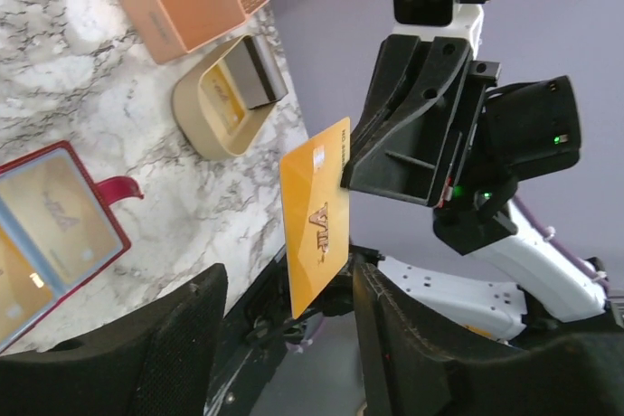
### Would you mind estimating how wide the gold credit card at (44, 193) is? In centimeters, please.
5.7 cm

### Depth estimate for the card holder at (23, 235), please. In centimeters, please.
26.8 cm

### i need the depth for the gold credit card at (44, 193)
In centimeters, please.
28.4 cm

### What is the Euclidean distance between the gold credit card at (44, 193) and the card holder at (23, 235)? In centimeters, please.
3.4 cm

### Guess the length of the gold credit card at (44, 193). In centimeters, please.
9.1 cm

